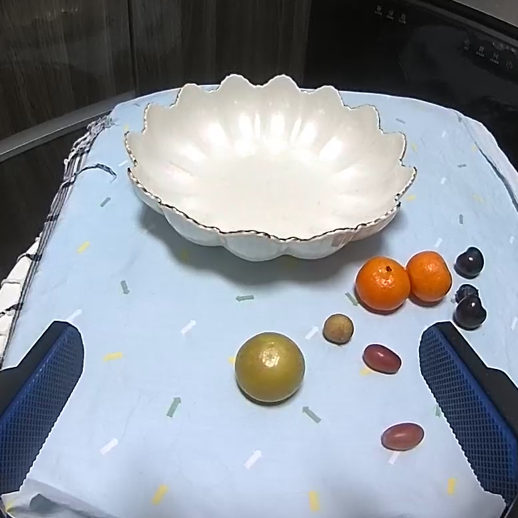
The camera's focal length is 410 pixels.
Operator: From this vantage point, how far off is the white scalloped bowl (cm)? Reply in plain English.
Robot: About 45.9 cm.
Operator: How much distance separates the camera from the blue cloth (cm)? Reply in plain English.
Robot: 20.7 cm, roughly.
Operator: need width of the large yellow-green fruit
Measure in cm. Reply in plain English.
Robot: About 4.6 cm, judging by the image.
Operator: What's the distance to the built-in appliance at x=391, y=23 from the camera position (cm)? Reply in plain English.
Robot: Close to 67.1 cm.
